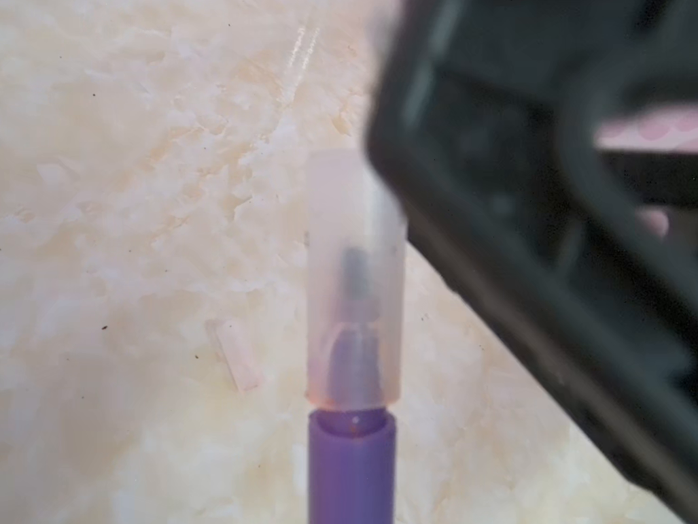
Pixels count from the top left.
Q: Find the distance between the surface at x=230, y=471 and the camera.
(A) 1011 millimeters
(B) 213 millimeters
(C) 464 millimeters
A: B
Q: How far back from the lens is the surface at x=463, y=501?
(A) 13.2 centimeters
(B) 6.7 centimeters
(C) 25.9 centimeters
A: C
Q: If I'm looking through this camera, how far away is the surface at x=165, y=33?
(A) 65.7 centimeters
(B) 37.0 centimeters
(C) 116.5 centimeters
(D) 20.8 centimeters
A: B
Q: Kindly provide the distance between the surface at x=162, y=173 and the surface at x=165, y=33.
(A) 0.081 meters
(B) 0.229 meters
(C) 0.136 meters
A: C
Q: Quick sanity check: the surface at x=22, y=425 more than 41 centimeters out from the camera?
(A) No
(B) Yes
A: A
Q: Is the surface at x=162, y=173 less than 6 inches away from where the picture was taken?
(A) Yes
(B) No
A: B
